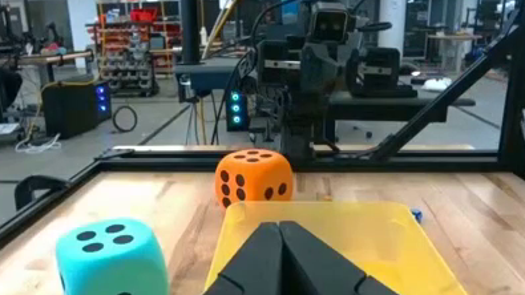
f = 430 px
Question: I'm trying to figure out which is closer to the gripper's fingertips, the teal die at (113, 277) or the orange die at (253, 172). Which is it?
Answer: the teal die

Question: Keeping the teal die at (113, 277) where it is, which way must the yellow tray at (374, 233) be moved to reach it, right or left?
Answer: left

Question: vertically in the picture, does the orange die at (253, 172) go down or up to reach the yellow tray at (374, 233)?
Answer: down

